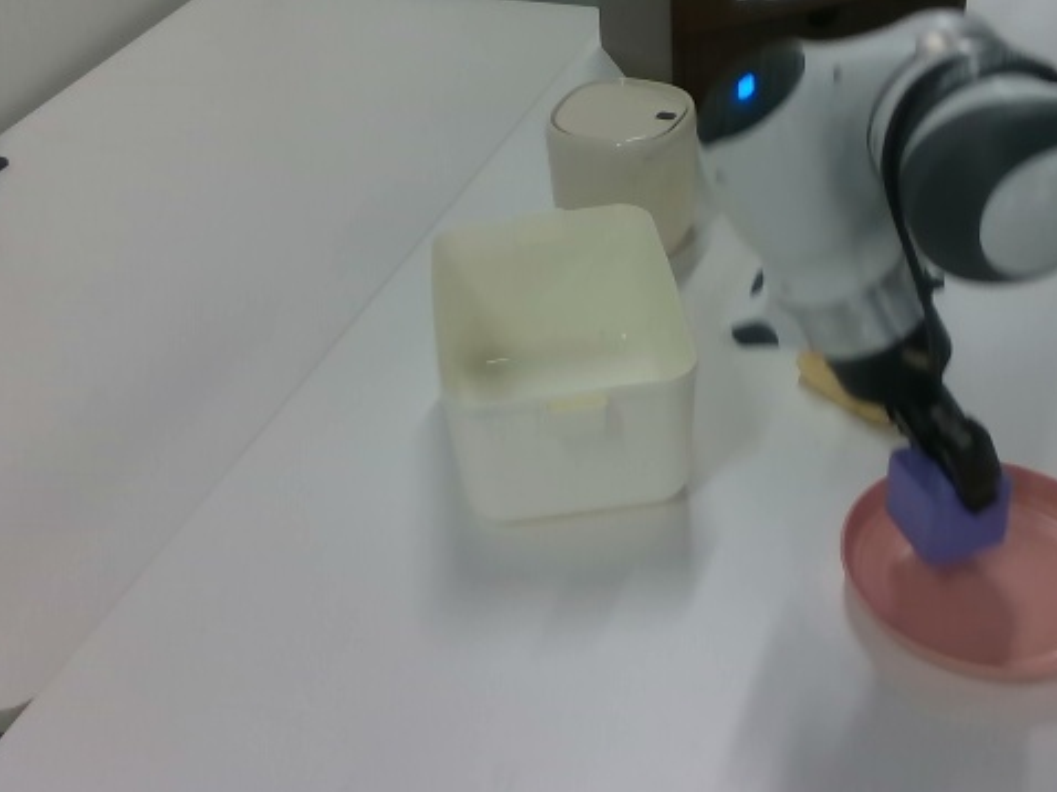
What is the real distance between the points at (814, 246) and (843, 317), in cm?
5.6
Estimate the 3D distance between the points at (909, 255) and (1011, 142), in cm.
14.4
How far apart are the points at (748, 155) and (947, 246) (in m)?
0.112
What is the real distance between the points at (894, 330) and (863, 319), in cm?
2.3
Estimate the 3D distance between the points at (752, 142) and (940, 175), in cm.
10.0
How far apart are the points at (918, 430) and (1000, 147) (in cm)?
27.2
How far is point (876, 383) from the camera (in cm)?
81.0
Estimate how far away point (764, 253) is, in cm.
74.9
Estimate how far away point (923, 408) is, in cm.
82.2
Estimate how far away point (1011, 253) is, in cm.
64.5
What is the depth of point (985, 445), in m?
0.812
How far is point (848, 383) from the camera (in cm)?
82.5
